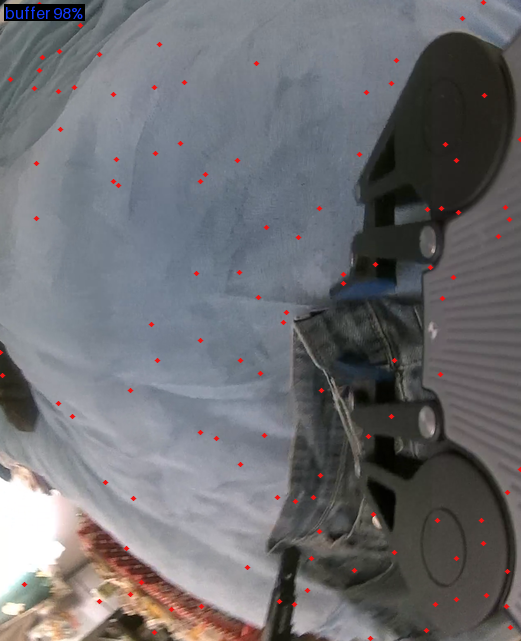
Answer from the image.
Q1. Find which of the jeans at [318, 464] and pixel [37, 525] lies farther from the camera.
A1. pixel [37, 525]

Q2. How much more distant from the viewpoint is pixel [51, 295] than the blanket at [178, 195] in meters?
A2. 0.10

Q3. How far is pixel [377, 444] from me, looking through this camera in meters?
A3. 0.08

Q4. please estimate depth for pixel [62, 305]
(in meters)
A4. 0.26

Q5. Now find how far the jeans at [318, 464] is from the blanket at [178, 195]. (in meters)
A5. 0.18

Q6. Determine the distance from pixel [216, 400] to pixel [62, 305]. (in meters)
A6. 0.19

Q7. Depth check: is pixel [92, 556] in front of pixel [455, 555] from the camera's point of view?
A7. nope

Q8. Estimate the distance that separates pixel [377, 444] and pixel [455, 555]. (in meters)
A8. 0.04

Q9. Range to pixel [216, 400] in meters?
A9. 0.22

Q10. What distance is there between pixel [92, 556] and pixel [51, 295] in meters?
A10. 1.56

